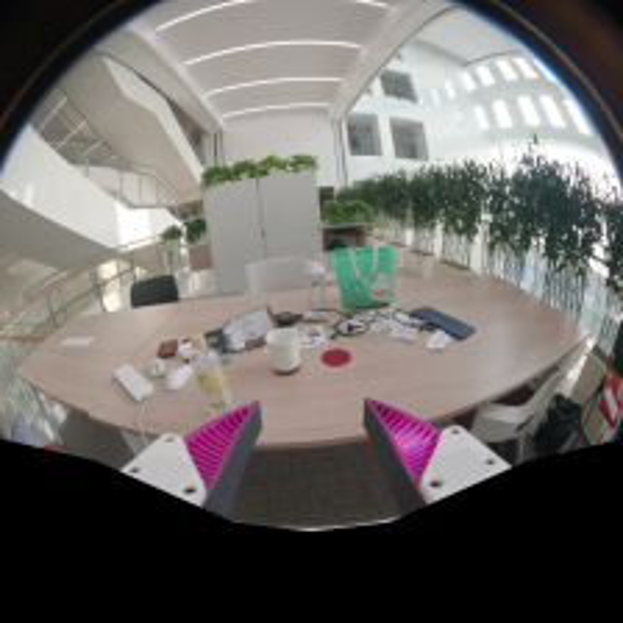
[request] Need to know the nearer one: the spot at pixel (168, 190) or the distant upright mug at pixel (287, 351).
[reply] distant upright mug at pixel (287, 351)
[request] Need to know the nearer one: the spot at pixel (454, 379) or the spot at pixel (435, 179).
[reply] spot at pixel (454, 379)
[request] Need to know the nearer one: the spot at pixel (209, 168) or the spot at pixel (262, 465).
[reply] spot at pixel (262, 465)
